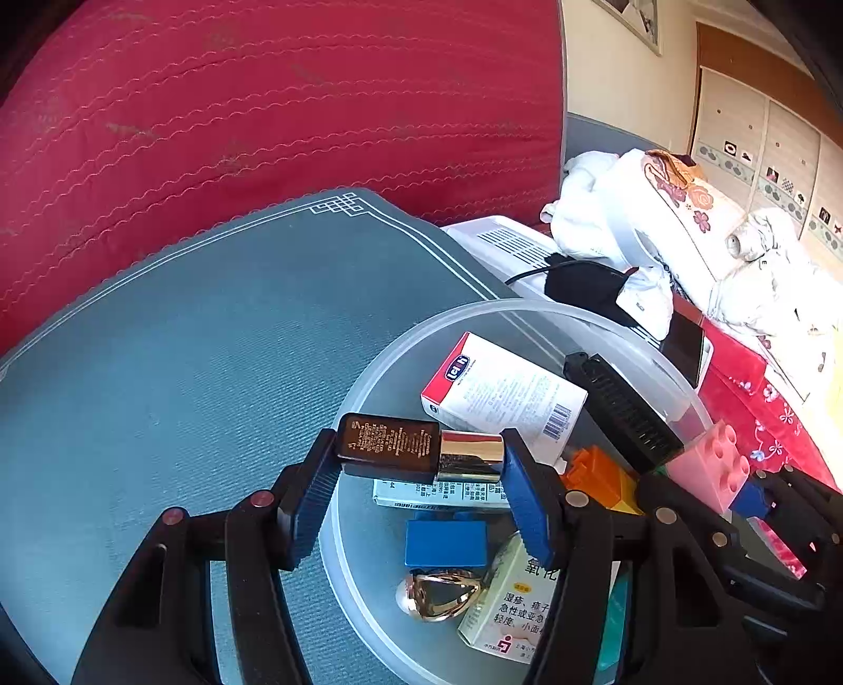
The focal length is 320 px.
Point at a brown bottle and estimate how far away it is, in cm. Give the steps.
Pixel: (388, 448)
Endpoints: (337, 443), (503, 460)
Span in pixels = √((503 - 337)² + (460 - 443)²) = 167 px
Real span ≈ 5.7 cm
Distance from the camera = focal length × real span / span in pixels = 320 × 5.7 / 167 = 10.9 cm
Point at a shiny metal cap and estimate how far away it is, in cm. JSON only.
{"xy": [469, 457], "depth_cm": 10.3}
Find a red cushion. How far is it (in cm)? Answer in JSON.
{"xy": [188, 129], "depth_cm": 31.0}
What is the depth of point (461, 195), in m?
0.693
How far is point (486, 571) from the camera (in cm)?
10.4
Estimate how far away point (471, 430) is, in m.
0.153
